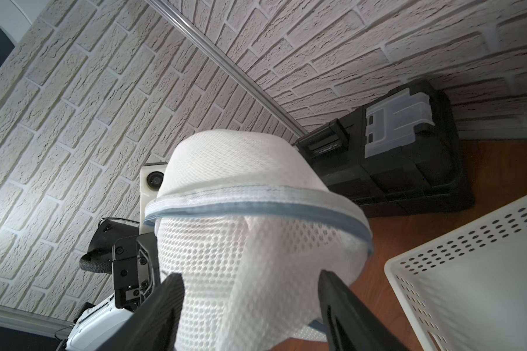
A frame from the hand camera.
Checking alignment with the black toolbox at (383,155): does the arm go left or right?

right

left or right of the jaws: the white perforated basket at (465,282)

right

